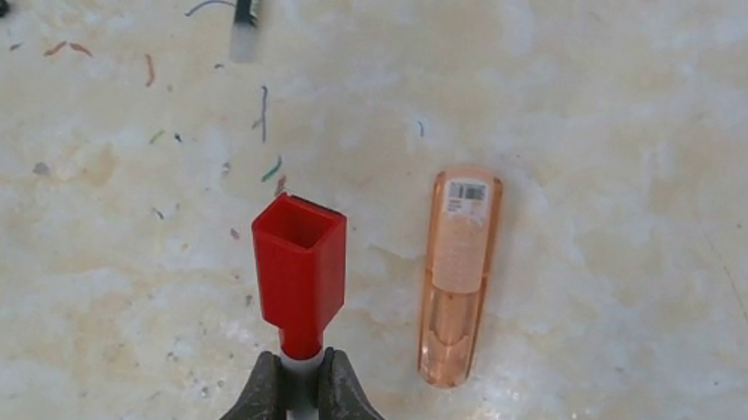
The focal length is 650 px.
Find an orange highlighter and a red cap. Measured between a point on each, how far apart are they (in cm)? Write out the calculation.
Orange highlighter: pixel (468, 186), depth ≈ 25.1 cm
Red cap: pixel (296, 227), depth ≈ 11.1 cm
Difference in the image plane ≈ 6.6 cm
Depth difference = 25.1 − 11.1 = 14.0 cm
Distance = √(difference in the image plane² + depth difference²) = √(6.6² + 14.0²) = 15.5 cm
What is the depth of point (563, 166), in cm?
26.0
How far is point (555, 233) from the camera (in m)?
0.259
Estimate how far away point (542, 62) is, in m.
0.262
